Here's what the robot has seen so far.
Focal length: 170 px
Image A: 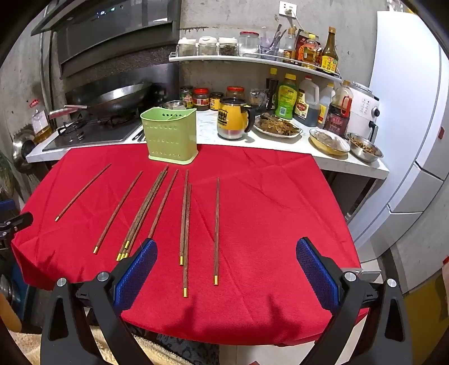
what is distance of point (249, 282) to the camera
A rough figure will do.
About 10 in
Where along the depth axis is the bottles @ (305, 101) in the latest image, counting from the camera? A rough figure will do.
About 27 in
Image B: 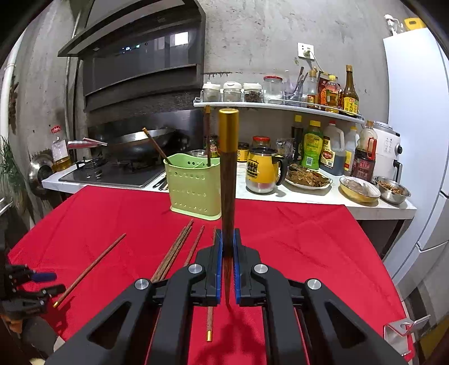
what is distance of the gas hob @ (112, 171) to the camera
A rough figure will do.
About 27 in
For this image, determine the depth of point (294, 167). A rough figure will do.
About 26 in
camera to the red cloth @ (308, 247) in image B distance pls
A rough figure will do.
About 12 in
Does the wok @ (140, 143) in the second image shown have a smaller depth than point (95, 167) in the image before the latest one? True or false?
False
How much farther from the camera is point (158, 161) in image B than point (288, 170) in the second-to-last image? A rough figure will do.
12 in
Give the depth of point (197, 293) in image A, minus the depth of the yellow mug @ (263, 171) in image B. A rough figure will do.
-10 in
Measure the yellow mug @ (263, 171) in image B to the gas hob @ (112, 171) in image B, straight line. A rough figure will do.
About 27 in
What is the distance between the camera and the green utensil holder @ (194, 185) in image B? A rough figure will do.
About 15 in
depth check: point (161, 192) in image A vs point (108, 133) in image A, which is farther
Point (108, 133) in image A
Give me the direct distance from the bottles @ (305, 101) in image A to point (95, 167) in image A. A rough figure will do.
About 36 in
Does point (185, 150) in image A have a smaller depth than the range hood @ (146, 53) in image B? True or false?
True
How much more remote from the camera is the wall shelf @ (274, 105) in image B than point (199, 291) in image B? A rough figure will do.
About 22 in
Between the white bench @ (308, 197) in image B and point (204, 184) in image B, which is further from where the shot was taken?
The white bench @ (308, 197) in image B
